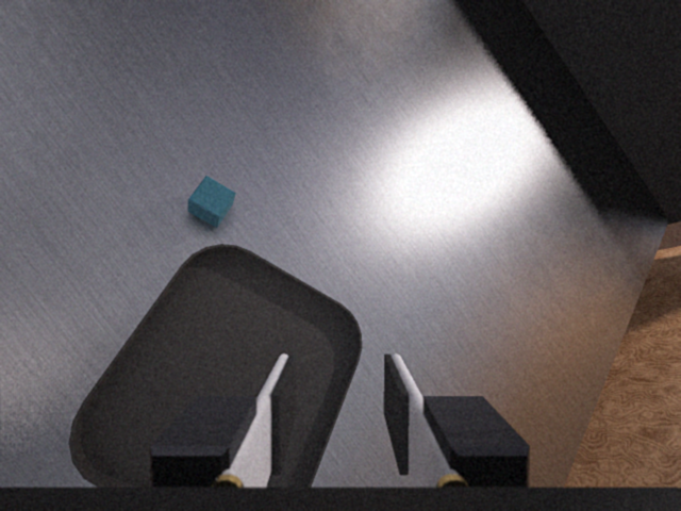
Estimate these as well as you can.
What distance is there between the block seen at (211, 201) and point (112, 295), in mm?
Roughly 121 mm
camera to the block seen at (211, 201) distance pls
Answer in mm.
Roughly 310 mm
I'm trying to tell which is farther from the camera, the tray seen at (218, 355) or point (135, 5).
Point (135, 5)
Tell me the distance from the viewpoint to point (154, 356). Answer in mm.
Roughly 284 mm
